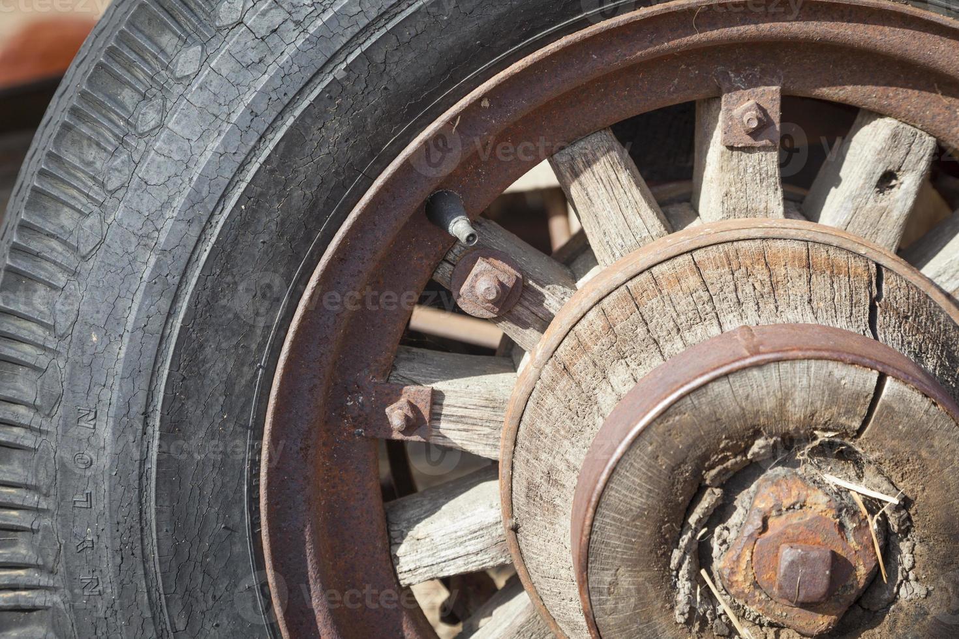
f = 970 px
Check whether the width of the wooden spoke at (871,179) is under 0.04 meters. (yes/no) No
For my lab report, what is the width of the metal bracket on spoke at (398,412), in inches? Edge to edge, the metal bracket on spoke at (398,412) spans 1.5 inches.
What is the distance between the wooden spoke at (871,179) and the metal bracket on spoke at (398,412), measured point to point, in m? Taking depth into account, the wooden spoke at (871,179) and the metal bracket on spoke at (398,412) are 0.363 meters apart.
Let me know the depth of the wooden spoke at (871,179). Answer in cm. The wooden spoke at (871,179) is at a depth of 67.1 centimeters.
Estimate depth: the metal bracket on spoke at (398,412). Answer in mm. The z-distance from the camera to the metal bracket on spoke at (398,412) is 664 millimeters.
